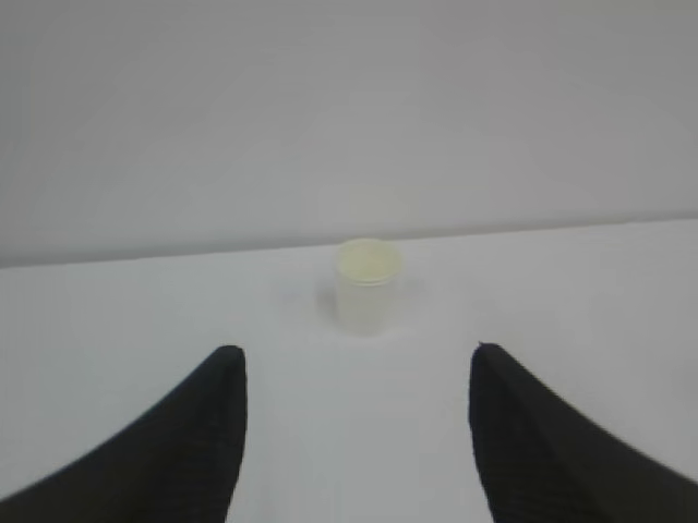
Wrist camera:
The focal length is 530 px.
From the camera's point of view, is pixel (276, 403) more than 30 cm away? Reply YES or NO. Answer: YES
Could you figure out which of pixel (453, 77) and pixel (130, 366) is farther away? Reply in plain English. Answer: My answer is pixel (453, 77).
in the picture how much farther away pixel (117, 262) is than pixel (251, 507)
Report lengths in cm. Reply in plain English. Answer: 23.4 cm more distance.
Which is the far one, pixel (388, 196) or pixel (557, 471)? Reply in plain English. Answer: Pixel (388, 196) is the farther one.
Distance of pixel (251, 507) relative to pixel (117, 262) (cm)? Reply in plain English. Answer: Close to 35.6 cm.
What's the 3D distance pixel (388, 196) to pixel (130, 366) (cm)? Reply in plain English. Answer: 35.7 cm or so.
